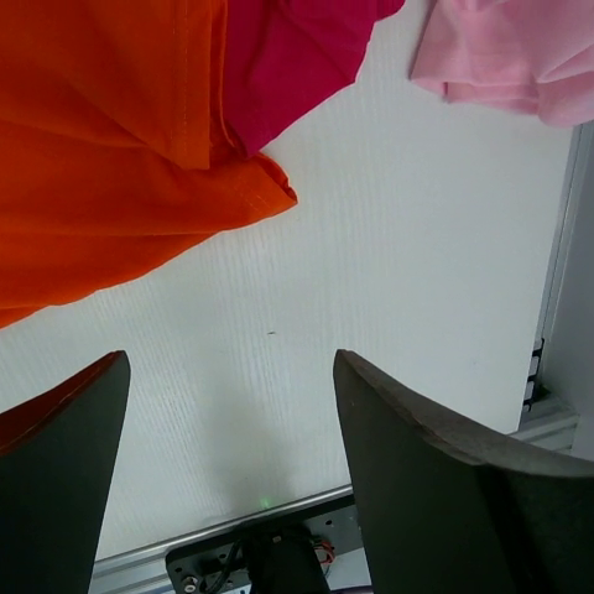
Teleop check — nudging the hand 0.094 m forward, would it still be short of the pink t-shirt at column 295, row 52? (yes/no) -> Yes
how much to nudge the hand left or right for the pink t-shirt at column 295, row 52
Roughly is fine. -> Right by 0.03 m
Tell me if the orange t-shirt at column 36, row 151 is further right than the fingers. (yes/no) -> No
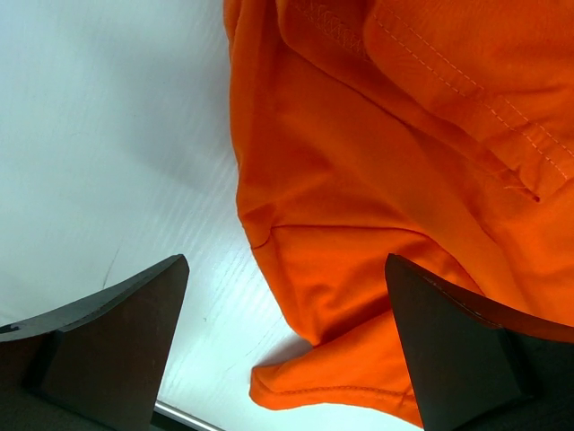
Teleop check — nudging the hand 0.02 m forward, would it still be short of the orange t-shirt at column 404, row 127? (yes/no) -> Yes
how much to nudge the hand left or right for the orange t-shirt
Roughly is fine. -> Right by 0.05 m
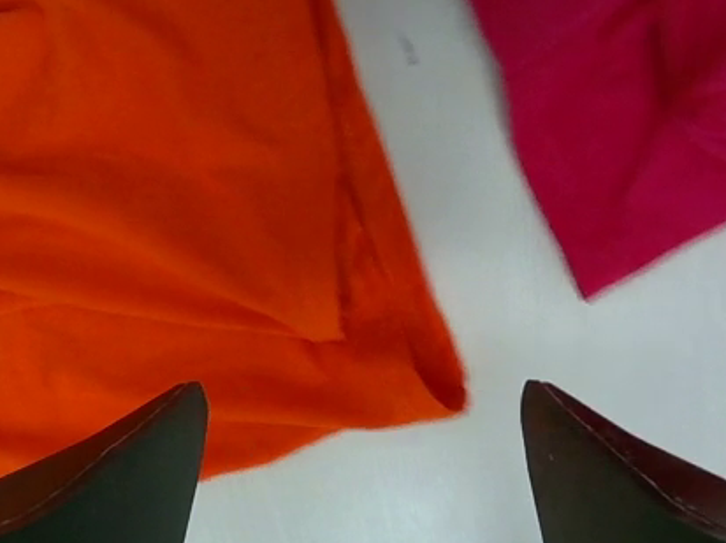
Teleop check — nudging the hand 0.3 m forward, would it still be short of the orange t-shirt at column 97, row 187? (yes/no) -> No
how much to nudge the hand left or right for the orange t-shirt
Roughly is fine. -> Left by 0.11 m
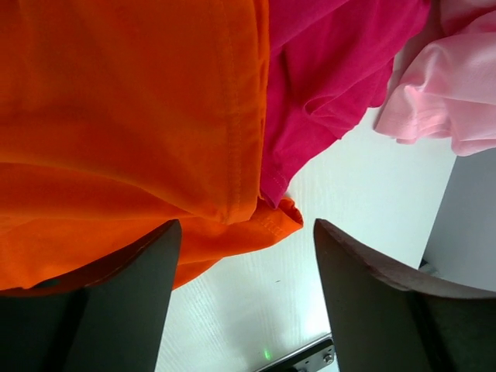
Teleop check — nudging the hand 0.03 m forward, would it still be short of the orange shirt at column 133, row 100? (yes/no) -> Yes
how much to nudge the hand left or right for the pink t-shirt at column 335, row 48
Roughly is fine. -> Right by 0.05 m
